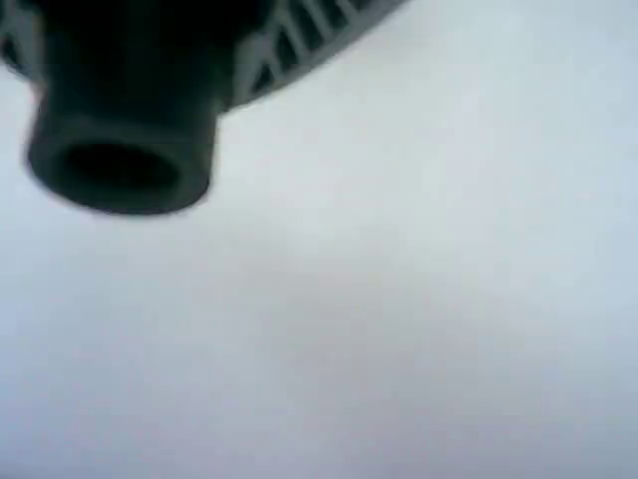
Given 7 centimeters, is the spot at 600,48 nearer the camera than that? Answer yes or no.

No.

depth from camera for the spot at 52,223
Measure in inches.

Roughly 6.8 inches.

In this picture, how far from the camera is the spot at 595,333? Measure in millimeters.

Roughly 184 millimeters.

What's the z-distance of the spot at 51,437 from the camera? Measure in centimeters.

Roughly 21.5 centimeters.

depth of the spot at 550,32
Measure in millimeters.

Roughly 143 millimeters.

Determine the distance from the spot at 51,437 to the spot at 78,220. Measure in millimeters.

Roughly 118 millimeters.

